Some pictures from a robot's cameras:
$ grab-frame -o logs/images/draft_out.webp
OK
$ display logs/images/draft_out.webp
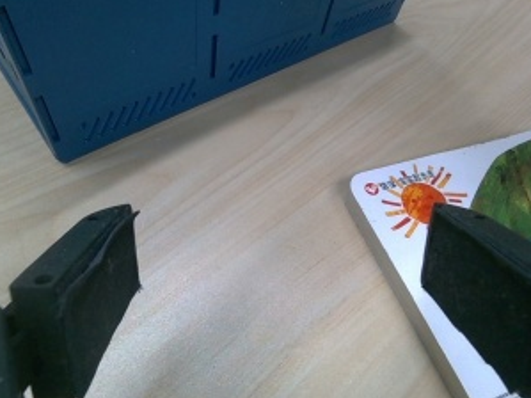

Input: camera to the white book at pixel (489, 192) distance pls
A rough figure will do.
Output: 8 in, roughly.
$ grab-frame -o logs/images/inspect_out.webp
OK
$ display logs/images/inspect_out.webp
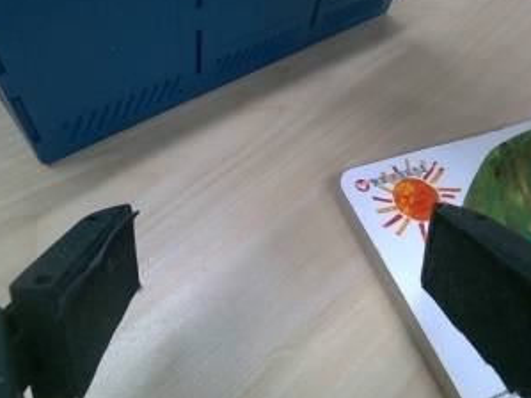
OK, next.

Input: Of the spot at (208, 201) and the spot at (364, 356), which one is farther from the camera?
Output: The spot at (208, 201).
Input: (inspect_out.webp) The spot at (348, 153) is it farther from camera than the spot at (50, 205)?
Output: yep
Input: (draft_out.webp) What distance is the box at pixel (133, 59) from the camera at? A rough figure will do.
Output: Roughly 6 in.
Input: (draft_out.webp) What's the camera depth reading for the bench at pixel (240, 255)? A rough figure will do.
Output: 7 in from the camera.
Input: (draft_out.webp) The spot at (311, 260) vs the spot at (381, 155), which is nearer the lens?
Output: Going with the spot at (311, 260).
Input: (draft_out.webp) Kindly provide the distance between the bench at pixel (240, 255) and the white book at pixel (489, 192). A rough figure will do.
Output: Around 5 in, point to point.
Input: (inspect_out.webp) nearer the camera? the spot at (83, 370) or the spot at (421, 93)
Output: The nearer one is the spot at (83, 370).
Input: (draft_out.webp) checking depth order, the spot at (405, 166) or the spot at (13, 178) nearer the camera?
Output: Should be the spot at (13, 178).
